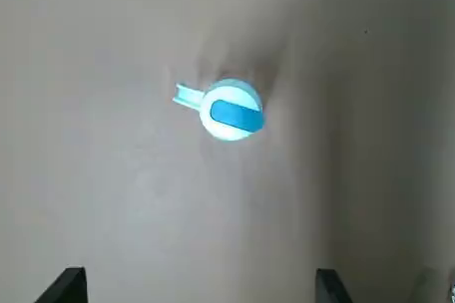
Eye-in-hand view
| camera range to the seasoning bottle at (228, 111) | 38.1 cm |
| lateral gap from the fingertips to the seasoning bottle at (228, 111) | right by 0.9 cm |
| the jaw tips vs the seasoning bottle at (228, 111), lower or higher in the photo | lower |
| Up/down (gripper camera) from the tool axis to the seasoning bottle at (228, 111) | up |
